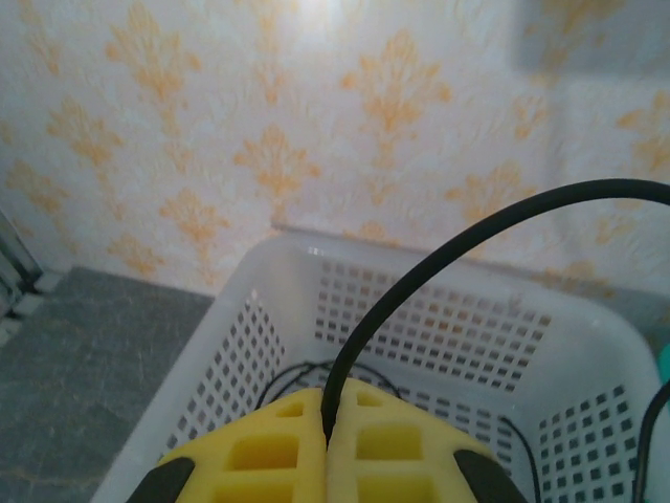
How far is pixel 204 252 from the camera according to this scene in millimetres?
354

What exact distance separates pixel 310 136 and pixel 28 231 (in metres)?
0.314

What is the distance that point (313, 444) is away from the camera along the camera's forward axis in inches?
2.57

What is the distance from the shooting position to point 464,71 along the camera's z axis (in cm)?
20.5

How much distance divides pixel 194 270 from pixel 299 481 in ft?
1.123

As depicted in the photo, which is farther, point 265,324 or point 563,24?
point 265,324

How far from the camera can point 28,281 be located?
0.422 m

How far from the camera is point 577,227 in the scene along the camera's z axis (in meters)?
0.254

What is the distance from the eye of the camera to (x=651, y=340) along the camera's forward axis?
0.305 meters

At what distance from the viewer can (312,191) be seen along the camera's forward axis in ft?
0.925

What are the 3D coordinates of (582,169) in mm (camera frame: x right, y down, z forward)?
(140, -46, 227)

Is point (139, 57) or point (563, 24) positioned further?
point (139, 57)

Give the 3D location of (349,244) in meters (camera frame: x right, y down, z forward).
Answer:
(0.014, -0.006, 0.299)

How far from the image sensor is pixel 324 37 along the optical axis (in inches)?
8.21

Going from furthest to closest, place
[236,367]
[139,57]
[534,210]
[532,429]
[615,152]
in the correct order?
[532,429] > [236,367] > [139,57] > [615,152] > [534,210]

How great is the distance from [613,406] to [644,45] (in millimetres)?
193

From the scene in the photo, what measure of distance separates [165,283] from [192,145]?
17.3 centimetres
